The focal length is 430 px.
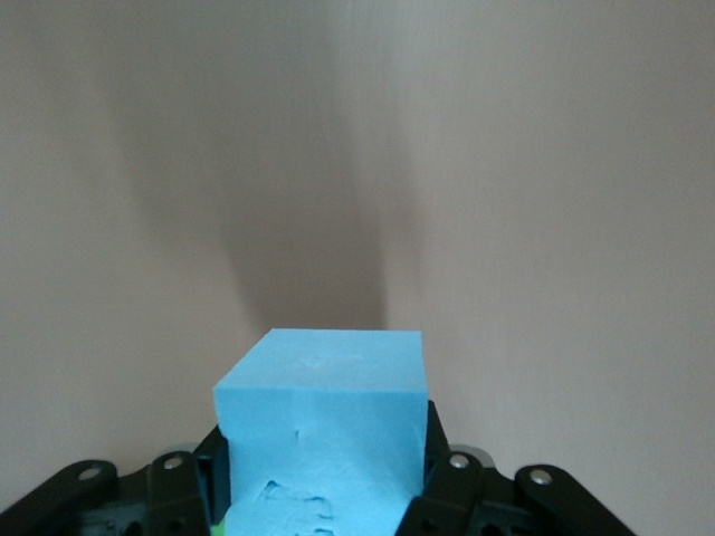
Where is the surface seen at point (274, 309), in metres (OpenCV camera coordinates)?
(-0.047, 0.020, 0.233)

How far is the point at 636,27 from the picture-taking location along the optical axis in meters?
0.196

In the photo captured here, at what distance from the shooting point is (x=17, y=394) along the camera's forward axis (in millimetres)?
253

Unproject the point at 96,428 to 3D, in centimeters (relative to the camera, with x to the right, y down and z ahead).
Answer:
(-15.6, 9.2, 25.3)

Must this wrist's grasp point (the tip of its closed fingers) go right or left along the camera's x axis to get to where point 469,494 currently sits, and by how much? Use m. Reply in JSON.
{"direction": "right", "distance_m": 0.036}

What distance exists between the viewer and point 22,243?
0.237 meters

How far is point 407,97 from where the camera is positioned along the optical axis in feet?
0.690

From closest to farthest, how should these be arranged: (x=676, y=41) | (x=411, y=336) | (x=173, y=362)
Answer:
(x=411, y=336) → (x=676, y=41) → (x=173, y=362)

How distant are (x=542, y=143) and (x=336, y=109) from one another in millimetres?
102

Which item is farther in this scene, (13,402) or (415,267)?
(13,402)

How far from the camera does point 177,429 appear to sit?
0.249 metres

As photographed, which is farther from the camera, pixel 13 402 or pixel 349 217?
pixel 13 402

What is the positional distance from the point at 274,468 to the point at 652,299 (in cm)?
20.0

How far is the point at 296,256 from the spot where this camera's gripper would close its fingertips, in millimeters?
98

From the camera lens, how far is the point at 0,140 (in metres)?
0.228

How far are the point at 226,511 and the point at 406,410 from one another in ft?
0.201

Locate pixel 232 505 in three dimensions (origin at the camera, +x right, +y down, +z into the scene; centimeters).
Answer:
(-3.8, 6.9, 12.8)

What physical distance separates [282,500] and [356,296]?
0.117m

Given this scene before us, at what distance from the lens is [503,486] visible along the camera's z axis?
0.112m

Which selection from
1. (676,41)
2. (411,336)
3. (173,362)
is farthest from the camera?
(173,362)

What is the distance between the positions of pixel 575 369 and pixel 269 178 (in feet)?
0.615

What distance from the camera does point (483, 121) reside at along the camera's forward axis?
0.687 feet

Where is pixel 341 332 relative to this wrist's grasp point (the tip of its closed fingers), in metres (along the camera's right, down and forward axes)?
(0.003, -0.039, 0.005)

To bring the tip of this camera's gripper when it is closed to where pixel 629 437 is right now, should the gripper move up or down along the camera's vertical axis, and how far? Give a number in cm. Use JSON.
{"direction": "down", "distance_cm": 2.6}

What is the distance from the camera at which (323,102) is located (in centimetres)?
21.3

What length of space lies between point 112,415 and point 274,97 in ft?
0.663

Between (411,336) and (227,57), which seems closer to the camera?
(411,336)
